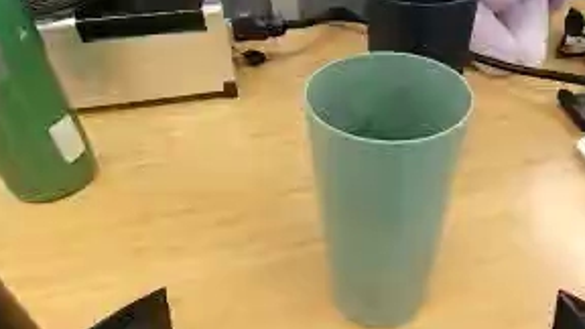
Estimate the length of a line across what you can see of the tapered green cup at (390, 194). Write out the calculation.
Physical size: about 17.5 cm
Endpoints: (390, 51), (390, 325)
Size in the image = 325 - 51 = 274 px
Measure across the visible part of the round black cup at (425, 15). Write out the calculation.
Physical size: about 7.9 cm
Endpoints: (366, 8), (472, 22)
Size in the image = sqrt((472 - 366)^2 + (22 - 8)^2) = 107 px
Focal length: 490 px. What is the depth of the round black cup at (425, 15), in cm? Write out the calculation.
Depth = focal length * physical size / size in the image = 490 * 7.9 / 107 = 36.2 cm
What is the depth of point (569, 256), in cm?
38.2
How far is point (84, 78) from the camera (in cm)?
49.4
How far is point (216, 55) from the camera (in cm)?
51.3
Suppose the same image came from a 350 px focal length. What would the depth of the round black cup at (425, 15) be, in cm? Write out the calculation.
Depth = focal length * physical size / size in the image = 350 * 7.9 / 107 = 25.8 cm
